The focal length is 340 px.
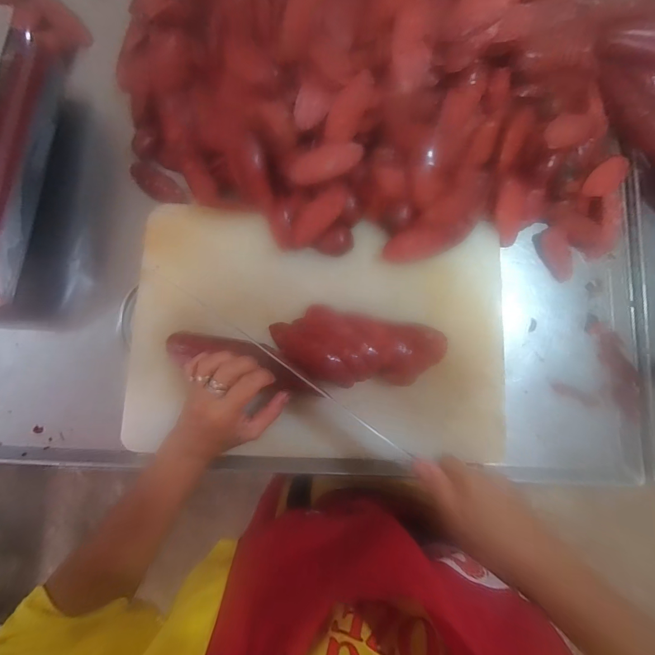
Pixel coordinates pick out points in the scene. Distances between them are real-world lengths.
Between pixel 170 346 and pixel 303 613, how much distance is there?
0.28 metres

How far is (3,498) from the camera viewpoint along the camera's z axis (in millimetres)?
1167

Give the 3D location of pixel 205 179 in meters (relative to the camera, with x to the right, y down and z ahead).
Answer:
(-0.155, -0.189, 0.434)

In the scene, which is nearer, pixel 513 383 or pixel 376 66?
pixel 376 66

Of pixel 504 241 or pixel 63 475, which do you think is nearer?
pixel 504 241

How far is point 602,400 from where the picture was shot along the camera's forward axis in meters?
0.44

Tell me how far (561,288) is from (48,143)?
69.3cm

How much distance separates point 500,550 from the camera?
0.899 feet

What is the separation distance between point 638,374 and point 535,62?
15.53 inches

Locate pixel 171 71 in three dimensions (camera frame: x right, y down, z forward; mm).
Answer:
(-193, -317, 420)

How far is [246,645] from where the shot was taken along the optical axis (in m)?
0.19

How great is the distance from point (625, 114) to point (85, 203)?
29.10 inches

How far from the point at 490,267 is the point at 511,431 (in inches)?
8.36

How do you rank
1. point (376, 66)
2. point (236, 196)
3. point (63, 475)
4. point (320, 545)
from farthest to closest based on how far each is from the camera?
1. point (63, 475)
2. point (236, 196)
3. point (376, 66)
4. point (320, 545)

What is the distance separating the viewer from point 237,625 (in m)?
0.20

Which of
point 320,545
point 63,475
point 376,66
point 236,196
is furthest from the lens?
point 63,475

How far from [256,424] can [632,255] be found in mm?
521

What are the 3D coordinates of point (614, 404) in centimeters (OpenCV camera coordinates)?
(36.7, 9.8, 43.8)

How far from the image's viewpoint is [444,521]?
0.29 metres

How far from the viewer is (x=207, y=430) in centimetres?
32.0

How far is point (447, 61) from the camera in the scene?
0.36m

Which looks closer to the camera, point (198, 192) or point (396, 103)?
point (396, 103)

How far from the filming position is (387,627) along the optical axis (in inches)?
8.29
